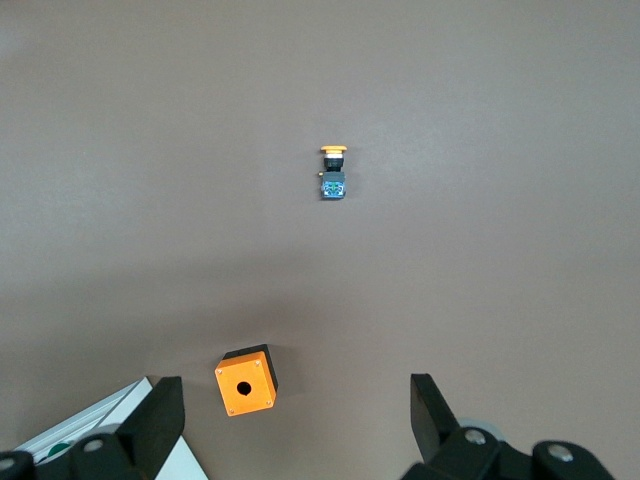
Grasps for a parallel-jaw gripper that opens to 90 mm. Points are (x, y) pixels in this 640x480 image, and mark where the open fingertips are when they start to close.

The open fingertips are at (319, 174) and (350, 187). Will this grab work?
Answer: Yes

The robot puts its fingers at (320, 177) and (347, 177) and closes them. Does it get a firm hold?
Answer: Yes

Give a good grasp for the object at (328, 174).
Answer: [[317, 172], [350, 173]]

